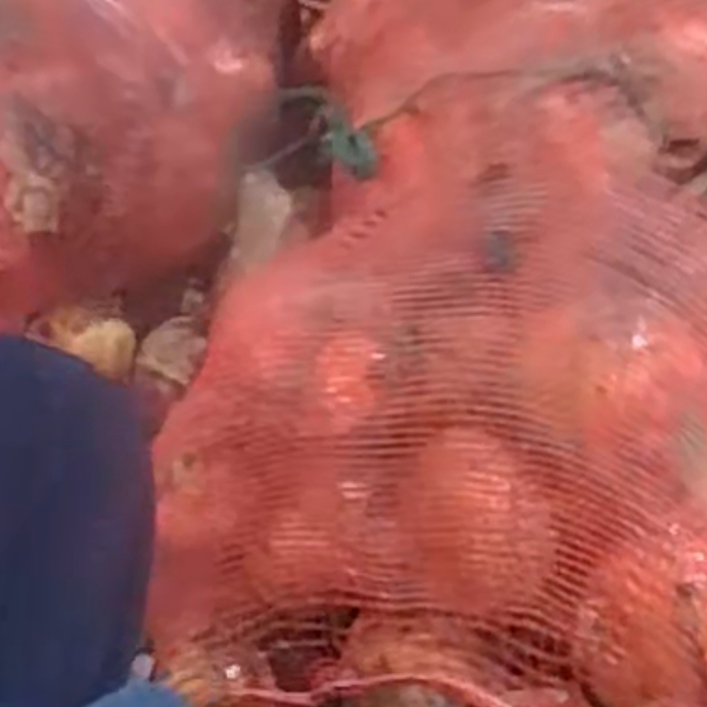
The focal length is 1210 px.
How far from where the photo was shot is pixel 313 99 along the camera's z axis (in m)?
0.790

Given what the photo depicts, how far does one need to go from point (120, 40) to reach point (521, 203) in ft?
1.064

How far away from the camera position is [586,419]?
2.062ft

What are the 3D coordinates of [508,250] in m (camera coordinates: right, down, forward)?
(0.080, -0.052, 0.662)

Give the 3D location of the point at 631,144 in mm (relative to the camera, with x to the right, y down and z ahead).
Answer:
(147, -109, 690)

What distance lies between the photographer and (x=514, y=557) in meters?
0.611

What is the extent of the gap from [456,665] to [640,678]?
9.0 cm

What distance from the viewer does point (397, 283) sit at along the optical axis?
65.7 centimetres

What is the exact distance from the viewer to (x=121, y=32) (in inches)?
33.13

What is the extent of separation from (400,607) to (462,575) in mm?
37

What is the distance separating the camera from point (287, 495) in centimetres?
64.1

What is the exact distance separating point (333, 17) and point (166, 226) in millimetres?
229

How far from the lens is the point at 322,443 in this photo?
2.084 feet

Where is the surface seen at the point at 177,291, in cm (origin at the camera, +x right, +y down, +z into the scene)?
(-12.4, -4.3, 85.7)

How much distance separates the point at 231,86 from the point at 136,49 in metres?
0.068

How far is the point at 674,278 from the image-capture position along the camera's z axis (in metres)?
0.658

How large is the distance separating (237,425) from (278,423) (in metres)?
0.023

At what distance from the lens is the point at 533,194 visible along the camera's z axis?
2.209 feet
